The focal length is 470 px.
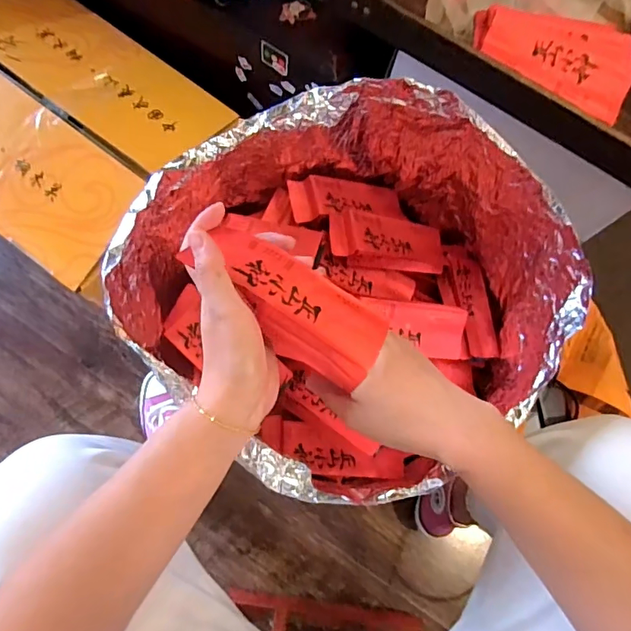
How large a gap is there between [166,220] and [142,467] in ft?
0.80

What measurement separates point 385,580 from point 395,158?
0.65m

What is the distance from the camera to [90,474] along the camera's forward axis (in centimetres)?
36.1

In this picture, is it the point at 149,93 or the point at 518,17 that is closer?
the point at 518,17

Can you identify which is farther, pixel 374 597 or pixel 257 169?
pixel 374 597

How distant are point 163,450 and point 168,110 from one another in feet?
1.54

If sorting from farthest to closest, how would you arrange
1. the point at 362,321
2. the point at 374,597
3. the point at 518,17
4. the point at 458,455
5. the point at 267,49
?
the point at 374,597 → the point at 267,49 → the point at 518,17 → the point at 362,321 → the point at 458,455

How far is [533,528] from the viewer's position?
285mm

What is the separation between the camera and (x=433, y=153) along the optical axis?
0.49 metres

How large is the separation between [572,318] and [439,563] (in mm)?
556

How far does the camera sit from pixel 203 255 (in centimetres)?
29.1

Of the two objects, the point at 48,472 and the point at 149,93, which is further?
the point at 149,93

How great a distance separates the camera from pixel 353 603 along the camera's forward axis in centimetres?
75.5

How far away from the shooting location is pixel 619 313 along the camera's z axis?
122.7 centimetres

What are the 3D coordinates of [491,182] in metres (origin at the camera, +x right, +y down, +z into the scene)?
(0.169, -0.127, 0.455)

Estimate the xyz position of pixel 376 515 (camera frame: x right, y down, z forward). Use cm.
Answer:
(10.3, 33.6, 79.7)

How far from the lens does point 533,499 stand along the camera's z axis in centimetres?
28.6

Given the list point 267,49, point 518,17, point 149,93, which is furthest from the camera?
point 149,93

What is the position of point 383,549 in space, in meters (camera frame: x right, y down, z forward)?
(0.112, 0.386, 0.782)

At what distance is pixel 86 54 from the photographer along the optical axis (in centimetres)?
62.1

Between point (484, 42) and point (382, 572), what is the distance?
0.75 meters

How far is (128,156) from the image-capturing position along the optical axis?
56.2cm

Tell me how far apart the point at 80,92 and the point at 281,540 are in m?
0.72
